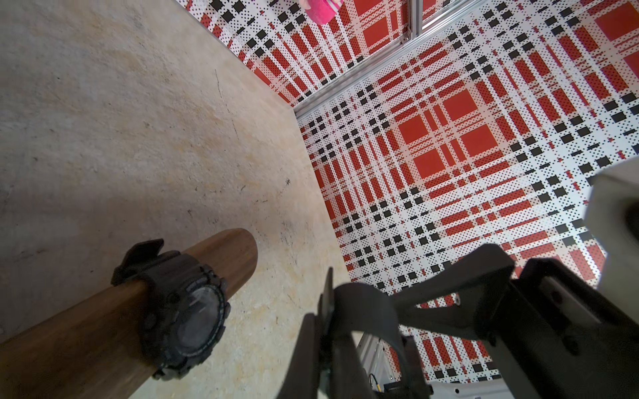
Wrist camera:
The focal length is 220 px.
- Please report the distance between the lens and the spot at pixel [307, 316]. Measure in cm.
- Around 9.0cm.
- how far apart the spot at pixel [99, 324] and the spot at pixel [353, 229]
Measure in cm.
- That's roughly 69.9cm.
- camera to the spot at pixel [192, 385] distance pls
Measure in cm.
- 20.7cm or so.
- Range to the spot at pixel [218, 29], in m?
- Roughly 0.525m from the viewpoint.
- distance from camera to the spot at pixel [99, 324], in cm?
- Depth: 10.4cm.
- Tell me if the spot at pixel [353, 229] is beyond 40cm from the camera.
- Yes
